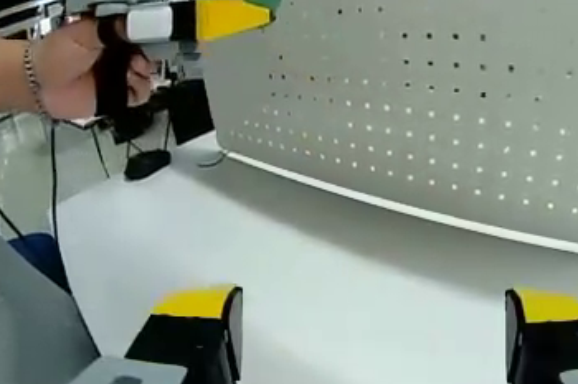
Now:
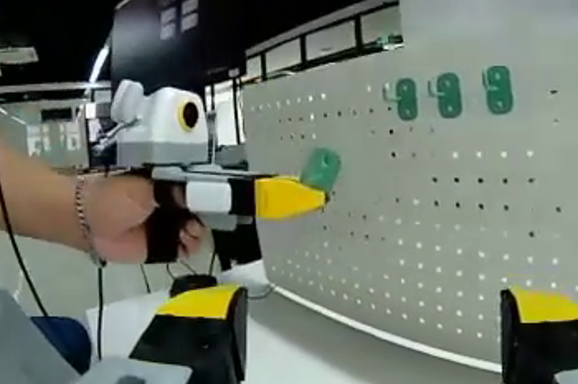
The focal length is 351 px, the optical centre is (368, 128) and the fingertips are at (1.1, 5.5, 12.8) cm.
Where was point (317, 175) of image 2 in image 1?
out of view
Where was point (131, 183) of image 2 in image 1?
[76, 28]
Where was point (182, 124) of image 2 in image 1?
out of view
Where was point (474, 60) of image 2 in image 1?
out of view
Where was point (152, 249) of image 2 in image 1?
[101, 98]
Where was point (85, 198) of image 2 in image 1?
[33, 55]
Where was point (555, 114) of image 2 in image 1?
out of view
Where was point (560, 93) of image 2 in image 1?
out of view
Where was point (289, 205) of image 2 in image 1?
[232, 22]
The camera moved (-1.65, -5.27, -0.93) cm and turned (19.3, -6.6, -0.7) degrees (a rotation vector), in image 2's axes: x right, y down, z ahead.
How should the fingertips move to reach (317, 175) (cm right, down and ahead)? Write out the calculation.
Same point in image 1: out of view, so can't triangulate
Depth by eye ≈ 24.1 cm
Right of the camera = (x - centre x) · depth / focal length = (317 - 368) · 24.1 / 351 = -3.5 cm
Down from the camera = (y - centre y) · depth / focal length = (175 - 128) · 24.1 / 351 = 3.2 cm
From the fingertips = (right, down, depth) - fingertips = (-3.5, 3.2, 24.1) - (1.1, 5.5, 12.8) = (-4.6, -2.3, 11.3) cm
Between the fingers? no
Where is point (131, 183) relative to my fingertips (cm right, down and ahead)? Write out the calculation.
Same point in image 1: (76, 28)
Lens distortion: too large to triangulate
Depth by eye ≈ 22.4 cm
Right of the camera ≈ -18.5 cm
Down from the camera ≈ 4.3 cm
From the fingertips = (right, down, depth) - fingertips = (-18.5, 4.3, 22.4) - (1.1, 5.5, 12.8) = (-19.6, -1.2, 9.6) cm
Between the fingers? no
